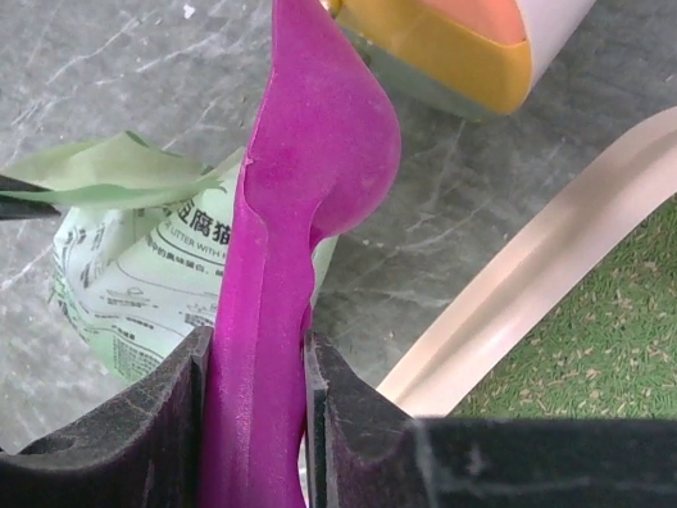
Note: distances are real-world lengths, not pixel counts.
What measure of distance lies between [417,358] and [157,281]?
0.152m

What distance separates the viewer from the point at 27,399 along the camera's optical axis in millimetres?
490

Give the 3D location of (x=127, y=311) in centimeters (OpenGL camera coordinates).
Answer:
(-12.7, -3.4, -32.1)

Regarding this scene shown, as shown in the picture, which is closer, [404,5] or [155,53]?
[404,5]

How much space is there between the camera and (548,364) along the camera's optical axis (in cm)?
37.6

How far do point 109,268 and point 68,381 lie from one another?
235mm

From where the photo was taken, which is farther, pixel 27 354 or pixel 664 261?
pixel 27 354

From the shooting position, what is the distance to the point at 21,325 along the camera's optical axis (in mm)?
499

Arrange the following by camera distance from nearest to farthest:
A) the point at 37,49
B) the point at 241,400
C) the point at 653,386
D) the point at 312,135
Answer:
the point at 241,400
the point at 312,135
the point at 653,386
the point at 37,49

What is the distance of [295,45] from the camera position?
0.547 feet

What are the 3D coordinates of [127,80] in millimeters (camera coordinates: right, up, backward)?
(-191, 157, -490)

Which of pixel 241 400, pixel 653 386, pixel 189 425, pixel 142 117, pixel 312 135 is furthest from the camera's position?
pixel 142 117

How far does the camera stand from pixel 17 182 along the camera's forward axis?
22.7cm

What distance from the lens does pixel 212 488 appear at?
0.354 ft

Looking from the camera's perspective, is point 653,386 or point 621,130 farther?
point 621,130

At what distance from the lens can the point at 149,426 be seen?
0.259 ft

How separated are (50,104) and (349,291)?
1.127ft

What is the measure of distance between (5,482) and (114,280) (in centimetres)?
28.8

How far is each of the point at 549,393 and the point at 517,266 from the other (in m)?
0.116

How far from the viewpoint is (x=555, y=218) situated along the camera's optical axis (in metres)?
0.307

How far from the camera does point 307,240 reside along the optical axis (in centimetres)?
14.6

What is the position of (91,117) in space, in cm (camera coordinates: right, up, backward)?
(-22.9, 12.6, -49.7)

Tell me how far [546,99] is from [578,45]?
0.041 m
